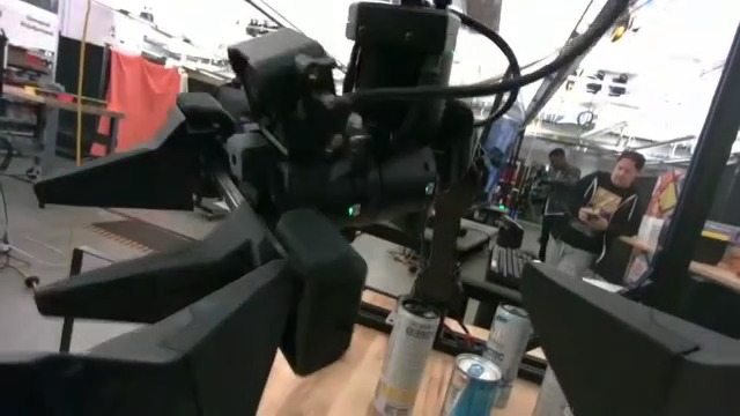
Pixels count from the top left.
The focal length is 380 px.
- what is distance of the table at (330, 387) to the camera
Round it. Answer in a sentence.
- In camera coordinates, the table at (330, 387) has a depth of 0.5 metres.
- I'd like the distance from the camera to the spot at (90, 118). Round it. Answer in a sentence.
- From the lens, the spot at (90, 118) is about 4.1 metres away.
- Are the camera and the spot at (591, 188) more than 1.6 metres apart? Reply YES or NO.
- YES
- how far is it the spot at (90, 118) to the table at (330, 387)
Round it. Reply in plain English.
- Straight-line distance, the spot at (90, 118) to the table at (330, 387): 4.8 metres.
- I wonder if the spot at (26, 261) is further away from the camera than the spot at (98, 214). Reply YES or NO.
- NO
- The spot at (126, 171) — depth? Round it. Answer in a sentence.
- Looking through the camera, the spot at (126, 171) is about 0.2 metres away.
- Is the spot at (597, 335) out past 0.12 metres from the camera? Reply YES or NO.
- NO
- is the spot at (638, 322) further away than 0.1 metres from cam
Reply YES or NO.
- NO
